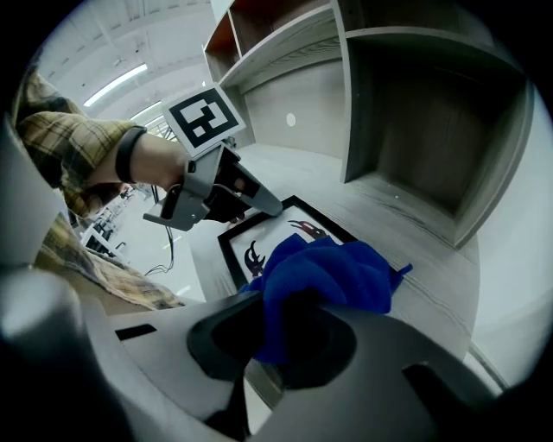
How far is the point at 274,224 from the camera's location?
205 millimetres

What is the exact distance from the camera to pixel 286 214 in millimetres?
215

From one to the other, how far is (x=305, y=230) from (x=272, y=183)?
0.168m

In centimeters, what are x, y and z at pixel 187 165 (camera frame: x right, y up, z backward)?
(-8.2, 5.4, -10.2)

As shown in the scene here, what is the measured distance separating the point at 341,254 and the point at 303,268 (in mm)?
35

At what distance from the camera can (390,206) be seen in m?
0.188

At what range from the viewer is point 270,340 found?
0.078 m

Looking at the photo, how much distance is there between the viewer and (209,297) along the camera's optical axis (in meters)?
0.146

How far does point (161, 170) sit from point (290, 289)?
0.559 feet

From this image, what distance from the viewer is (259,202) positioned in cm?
17.2

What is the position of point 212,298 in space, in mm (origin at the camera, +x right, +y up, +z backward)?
(-83, -98, -145)

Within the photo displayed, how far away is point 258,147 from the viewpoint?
23.98 inches

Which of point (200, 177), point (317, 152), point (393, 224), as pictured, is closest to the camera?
point (200, 177)

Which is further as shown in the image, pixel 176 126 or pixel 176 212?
pixel 176 212

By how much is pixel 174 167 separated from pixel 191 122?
0.051 meters

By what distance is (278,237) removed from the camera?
0.186 metres

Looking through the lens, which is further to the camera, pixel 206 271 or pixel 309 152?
pixel 309 152

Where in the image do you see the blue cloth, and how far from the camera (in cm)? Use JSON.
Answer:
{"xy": [324, 271], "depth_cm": 9.1}
